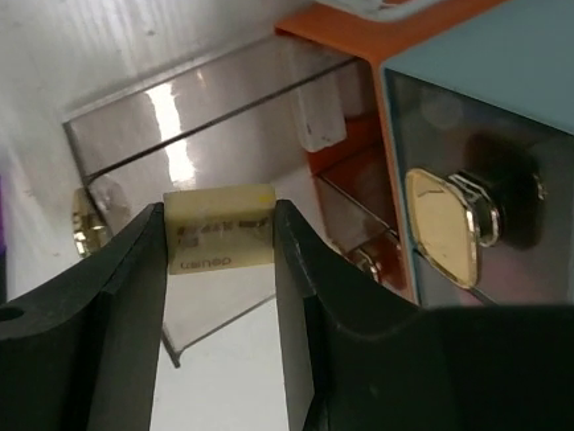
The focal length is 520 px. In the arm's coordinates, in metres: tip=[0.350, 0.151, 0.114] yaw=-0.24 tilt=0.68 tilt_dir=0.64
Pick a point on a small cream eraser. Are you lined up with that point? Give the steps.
Small cream eraser: at (221, 230)
Where the gripper would land if lowered straight down: (222, 212)
Gap right in the image: about -0.004 m
Gap up in the image: about 0.001 m
Image right, in the arm's axes = (cos(yaw), sin(yaw)) = (cos(-0.24), sin(-0.24)) = (0.971, -0.238)
Image up, in the arm's axes = (-sin(yaw), cos(yaw)) = (0.238, 0.971)
Move = gap right * image right + gap up * image up = -0.004 * (0.971, -0.238) + 0.001 * (0.238, 0.971) = (-0.004, 0.002) m
Goal = tip + move = (0.350, 0.151) + (-0.004, 0.002) = (0.346, 0.153) m
Length of the move = sqrt((-0.004)^2 + 0.002^2) = 0.004 m
Lined up (within 0.02 m)? 0.004 < 0.02, so yes
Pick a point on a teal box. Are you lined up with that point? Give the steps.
Teal box: at (556, 49)
Where the gripper would land if lowered straight down: (222, 212)
Gap right in the image: about 0.087 m
Gap up in the image: about 0.043 m
Image right, in the arm's axes = (cos(yaw), sin(yaw)) = (cos(-0.24), sin(-0.24)) = (0.971, -0.238)
Image up, in the arm's axes = (-sin(yaw), cos(yaw)) = (0.238, 0.971)
Move = gap right * image right + gap up * image up = 0.087 * (0.971, -0.238) + 0.043 * (0.238, 0.971) = (0.095, 0.021) m
Goal = tip + move = (0.350, 0.151) + (0.095, 0.021) = (0.445, 0.172) m
Length of the move = sqrt(0.095^2 + 0.021^2) = 0.097 m
Lined up (within 0.02 m)? 0.097 >= 0.02, so no
